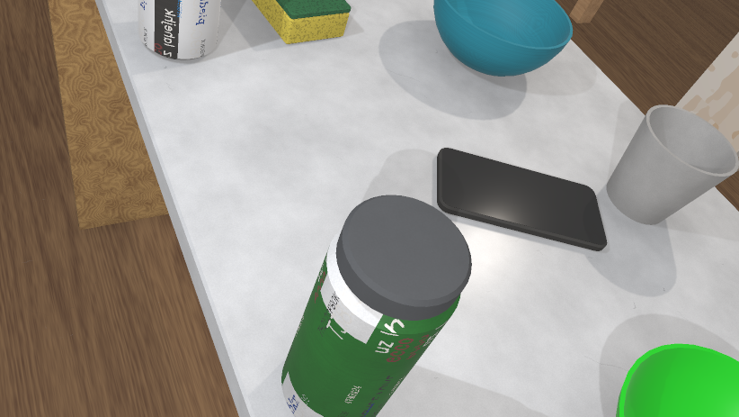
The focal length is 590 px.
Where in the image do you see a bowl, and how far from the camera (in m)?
(502, 18), 0.669 m

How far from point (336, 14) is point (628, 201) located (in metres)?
0.322

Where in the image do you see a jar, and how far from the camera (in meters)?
[373,311], 0.243 meters

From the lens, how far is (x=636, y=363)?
37.2 centimetres

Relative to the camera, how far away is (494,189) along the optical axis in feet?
1.635

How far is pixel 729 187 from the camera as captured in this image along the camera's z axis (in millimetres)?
2343

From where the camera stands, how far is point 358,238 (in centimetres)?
24.4

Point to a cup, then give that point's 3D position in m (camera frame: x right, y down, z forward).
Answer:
[663, 176], at (0.245, -0.027, 0.489)

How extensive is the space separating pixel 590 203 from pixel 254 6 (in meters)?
0.373

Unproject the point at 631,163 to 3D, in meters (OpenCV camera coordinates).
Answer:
(0.229, -0.039, 0.514)

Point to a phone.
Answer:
(519, 199)

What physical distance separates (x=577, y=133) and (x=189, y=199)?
395mm

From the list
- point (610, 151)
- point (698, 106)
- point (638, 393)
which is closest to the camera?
point (638, 393)

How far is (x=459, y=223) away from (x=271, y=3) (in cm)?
27.8

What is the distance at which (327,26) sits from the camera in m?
0.571

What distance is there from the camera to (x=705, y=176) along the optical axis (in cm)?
47.3

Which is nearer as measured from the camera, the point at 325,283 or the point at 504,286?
the point at 325,283

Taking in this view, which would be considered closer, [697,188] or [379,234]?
[379,234]

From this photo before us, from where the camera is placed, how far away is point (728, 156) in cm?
50.7

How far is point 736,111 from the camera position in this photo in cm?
220.8

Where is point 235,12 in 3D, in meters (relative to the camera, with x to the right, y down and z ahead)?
(-0.130, -0.191, 0.572)
